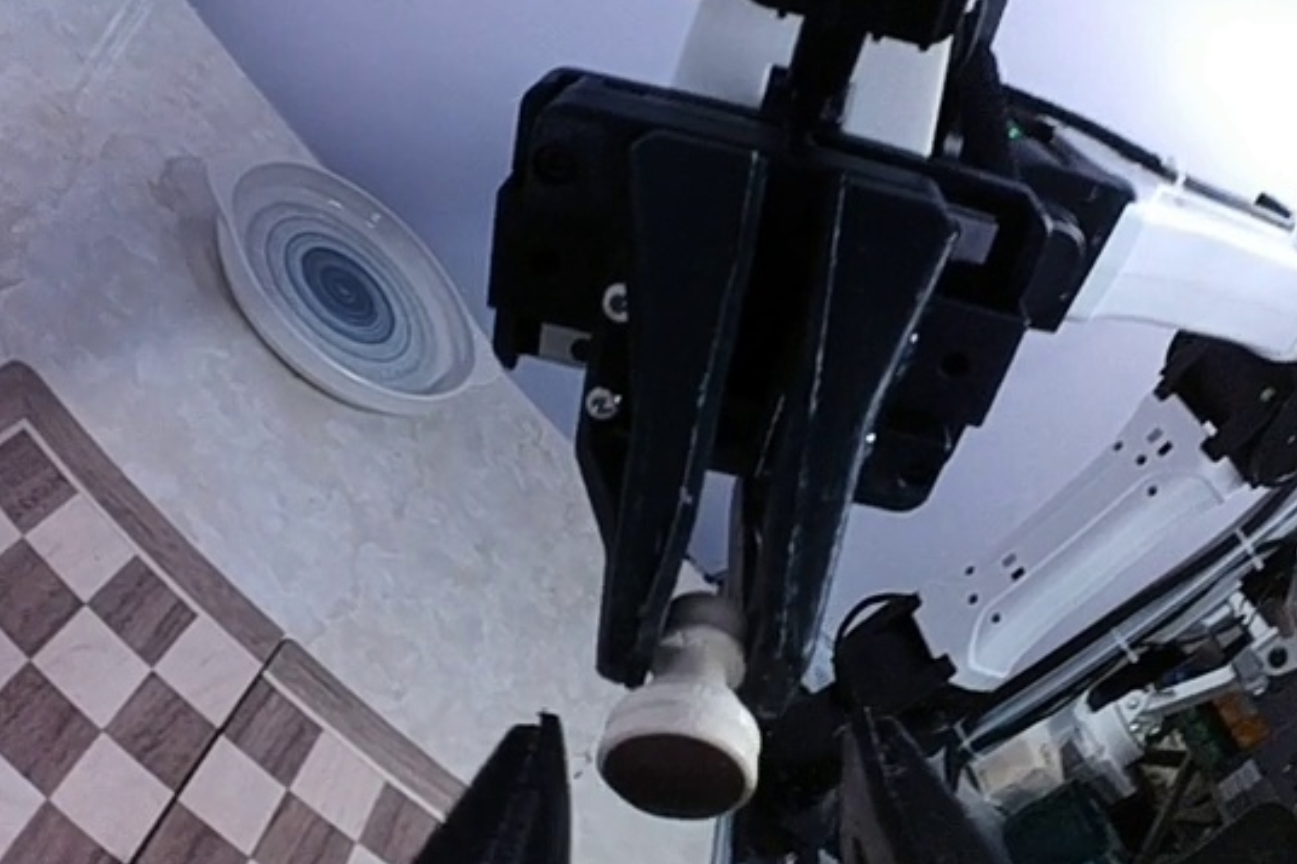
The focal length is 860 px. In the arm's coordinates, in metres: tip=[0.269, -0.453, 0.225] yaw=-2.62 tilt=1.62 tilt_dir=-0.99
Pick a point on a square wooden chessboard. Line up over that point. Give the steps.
Square wooden chessboard: pixel (117, 715)
Where the gripper would land: (703, 759)
Gap right in the image: about -0.050 m
Gap up in the image: about 0.072 m
Image right, in the arm's axes = (cos(yaw), sin(yaw)) = (cos(-2.62), sin(-2.62)) = (-0.867, -0.498)
Image up, in the arm's axes = (-sin(yaw), cos(yaw)) = (0.498, -0.867)
Move = gap right * image right + gap up * image up = -0.050 * (-0.867, -0.498) + 0.072 * (0.498, -0.867) = (0.079, -0.038) m
Goal = tip + move = (0.269, -0.453) + (0.079, -0.038) = (0.348, -0.491) m
Distance to move = sqrt(0.079^2 + (-0.038)^2) = 0.088 m
Lined up already (within 0.02 m)? 0.088 >= 0.02, so no
